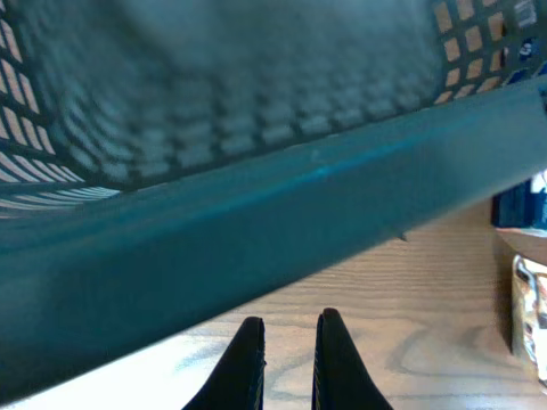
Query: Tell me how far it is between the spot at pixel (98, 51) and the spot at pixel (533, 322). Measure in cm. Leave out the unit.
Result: 49.5
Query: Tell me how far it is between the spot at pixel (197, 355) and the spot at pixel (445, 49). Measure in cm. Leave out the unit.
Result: 38.7
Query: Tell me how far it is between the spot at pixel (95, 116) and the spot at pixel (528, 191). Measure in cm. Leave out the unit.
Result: 42.4
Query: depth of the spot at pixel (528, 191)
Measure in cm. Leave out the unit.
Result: 39.3
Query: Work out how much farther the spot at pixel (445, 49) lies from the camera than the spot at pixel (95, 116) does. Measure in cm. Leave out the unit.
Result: 11.0
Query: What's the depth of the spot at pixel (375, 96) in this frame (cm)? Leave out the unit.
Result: 35.4
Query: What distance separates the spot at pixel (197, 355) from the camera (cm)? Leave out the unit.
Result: 31.6
